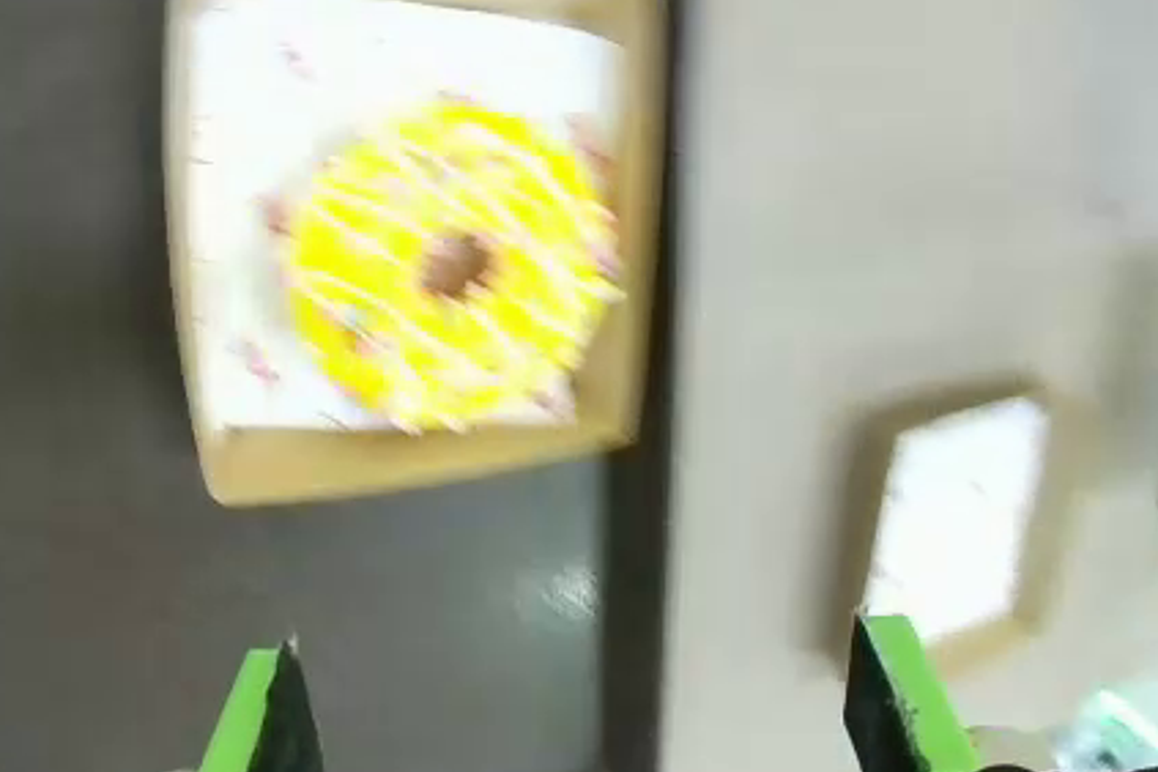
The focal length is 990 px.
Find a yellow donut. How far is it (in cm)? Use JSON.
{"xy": [450, 242], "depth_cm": 27.2}
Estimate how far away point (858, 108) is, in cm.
35.8
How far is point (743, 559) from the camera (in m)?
0.403
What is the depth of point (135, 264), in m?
0.274
